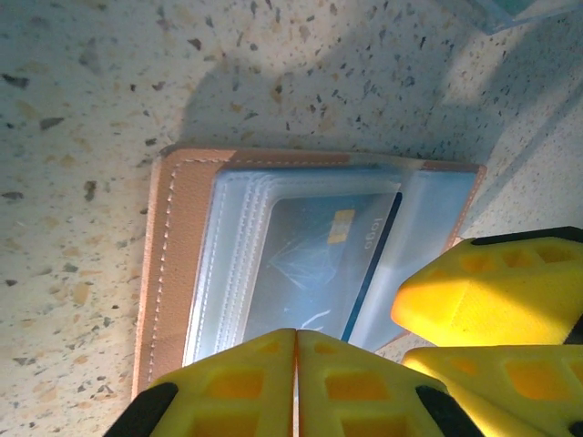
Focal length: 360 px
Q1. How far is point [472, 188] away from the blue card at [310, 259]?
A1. 0.107 m

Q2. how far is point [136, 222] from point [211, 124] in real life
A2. 0.028 m

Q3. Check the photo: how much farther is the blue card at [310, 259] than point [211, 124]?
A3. 0.026 m

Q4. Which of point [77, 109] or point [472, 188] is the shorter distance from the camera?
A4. point [77, 109]

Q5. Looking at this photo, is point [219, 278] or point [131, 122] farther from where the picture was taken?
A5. point [219, 278]

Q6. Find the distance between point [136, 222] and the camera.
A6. 0.079 m

